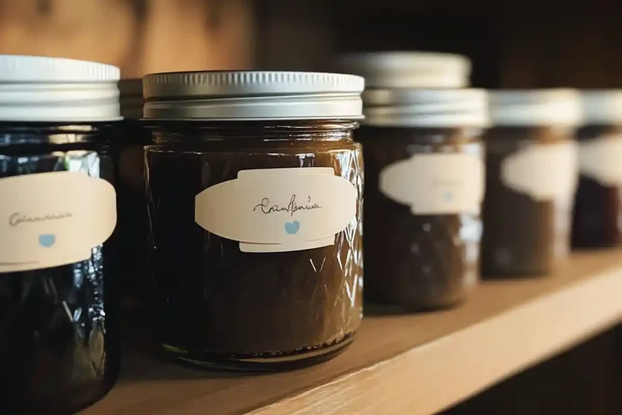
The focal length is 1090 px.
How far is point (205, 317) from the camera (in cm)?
36.1
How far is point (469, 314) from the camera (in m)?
0.433
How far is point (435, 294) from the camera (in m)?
0.433
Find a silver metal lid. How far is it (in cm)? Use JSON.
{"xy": [252, 95], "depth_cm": 35.2}
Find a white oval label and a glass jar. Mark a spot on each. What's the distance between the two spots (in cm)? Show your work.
White oval label: pixel (278, 208), depth ≈ 35.2 cm
Glass jar: pixel (256, 216), depth ≈ 35.1 cm
Difference across the image ≈ 0.8 cm
Depth difference = 35.2 - 35.1 = 0.1 cm
Straight-line distance = √(difference across the image² + depth difference²) = √(0.8² + 0.1²) = 0.8 cm
